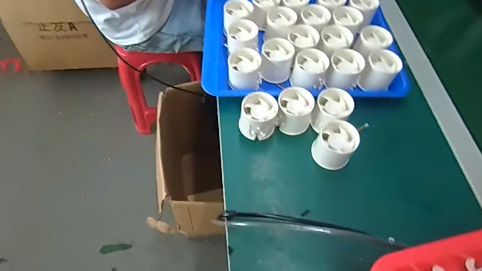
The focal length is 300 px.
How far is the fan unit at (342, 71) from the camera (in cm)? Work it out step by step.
Edges: (345, 48), (345, 90)
Real span ~ 6.9 cm
Apparent span = 90 - 48 = 42 px
Distance = focal length * real span / apparent span = 300 * 6.9 / 42 = 49.3 cm
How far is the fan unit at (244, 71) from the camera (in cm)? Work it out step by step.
Edges: (244, 47), (244, 89)
Real span ~ 6.8 cm
Apparent span = 89 - 47 = 42 px
Distance = focal length * real span / apparent span = 300 * 6.8 / 42 = 48.6 cm
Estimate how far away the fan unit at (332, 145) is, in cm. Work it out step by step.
Edges: (349, 122), (320, 166)
Real span ~ 7.5 cm
Apparent span = sqrt((349 - 320)**2 + (166 - 122)**2) = 53 px
Distance = focal length * real span / apparent span = 300 * 7.5 / 53 = 42.5 cm
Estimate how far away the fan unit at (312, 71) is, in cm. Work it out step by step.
Edges: (316, 48), (305, 88)
Real span ~ 6.7 cm
Apparent span = sqrt((316 - 305)**2 + (88 - 48)**2) = 41 px
Distance = focal length * real span / apparent span = 300 * 6.7 / 41 = 49.0 cm
